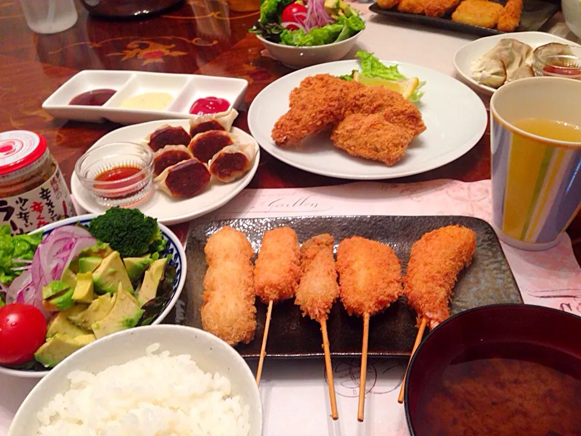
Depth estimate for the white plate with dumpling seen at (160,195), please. The camera is 609 mm from the white plate with dumpling seen at (160,195).
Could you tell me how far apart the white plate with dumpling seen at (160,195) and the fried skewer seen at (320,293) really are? About 212 mm, straight-line.
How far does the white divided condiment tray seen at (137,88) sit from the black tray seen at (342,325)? ~437 mm
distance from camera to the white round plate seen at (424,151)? I'd estimate 628 mm.
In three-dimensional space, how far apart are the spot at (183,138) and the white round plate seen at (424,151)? It's about 240 mm.
